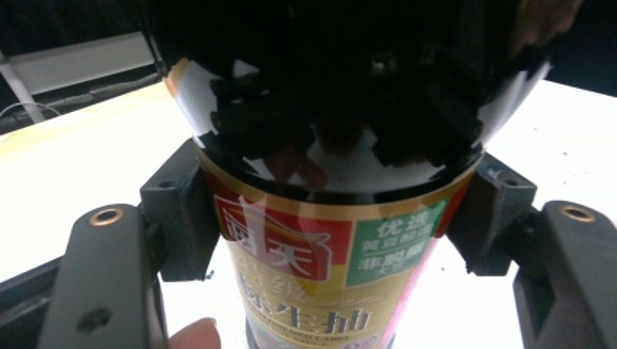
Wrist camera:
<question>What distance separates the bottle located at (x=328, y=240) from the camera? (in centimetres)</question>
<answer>7.0 centimetres</answer>
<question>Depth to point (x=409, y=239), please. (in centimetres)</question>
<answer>7.4 centimetres</answer>
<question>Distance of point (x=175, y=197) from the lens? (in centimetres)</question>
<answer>7.7 centimetres</answer>
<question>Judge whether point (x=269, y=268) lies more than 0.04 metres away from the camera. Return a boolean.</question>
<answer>true</answer>
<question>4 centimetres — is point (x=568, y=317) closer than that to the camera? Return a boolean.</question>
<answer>false</answer>
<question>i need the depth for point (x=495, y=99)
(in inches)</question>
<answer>2.1 inches</answer>
